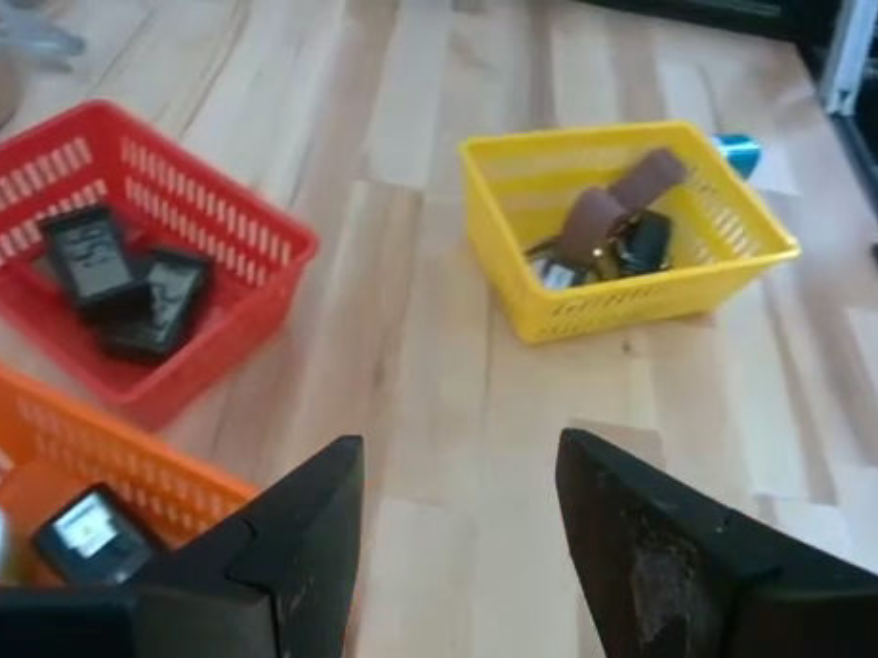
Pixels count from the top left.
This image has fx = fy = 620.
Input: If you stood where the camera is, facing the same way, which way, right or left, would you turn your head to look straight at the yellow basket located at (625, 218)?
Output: right
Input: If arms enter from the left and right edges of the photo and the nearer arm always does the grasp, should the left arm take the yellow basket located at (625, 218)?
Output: no
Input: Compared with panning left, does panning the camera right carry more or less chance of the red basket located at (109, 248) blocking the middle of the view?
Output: less
